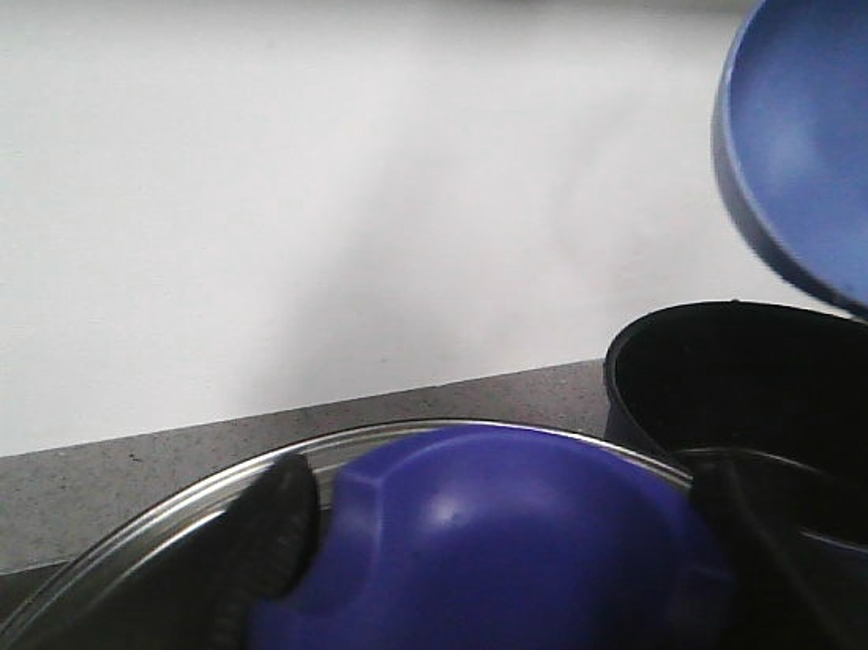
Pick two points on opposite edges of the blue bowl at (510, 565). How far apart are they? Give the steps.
Real size ≈ 4.8 cm
Edges: (311, 565), (725, 565)
Size in the image = 725 - 311 = 414 px
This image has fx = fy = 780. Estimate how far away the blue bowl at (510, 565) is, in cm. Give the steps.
Depth = focal length · real size / size in the image = 780 · 4.8 / 414 = 9.0 cm
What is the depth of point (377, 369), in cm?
52.5
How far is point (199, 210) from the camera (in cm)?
42.7
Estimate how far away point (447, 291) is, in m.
0.522
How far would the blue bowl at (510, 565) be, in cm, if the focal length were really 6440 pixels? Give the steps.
Depth = focal length · real size / size in the image = 6440 · 4.8 / 414 = 74.7 cm
